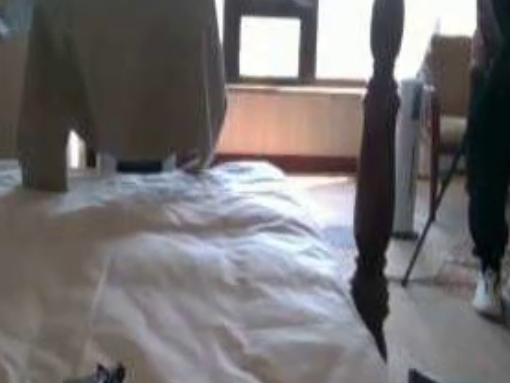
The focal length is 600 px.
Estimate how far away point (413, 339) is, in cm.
223.9
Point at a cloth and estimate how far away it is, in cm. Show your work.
Pixel: (124, 70)
Opposite edges: (28, 50), (220, 50)
Size in the image = 220 - 28 = 192 px
Actual size: about 48.8 cm
Distance = focal length * actual size / size in the image = 600 * 48.8 / 192 = 152.5 cm
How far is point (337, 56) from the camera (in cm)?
484.5
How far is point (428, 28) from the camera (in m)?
4.597
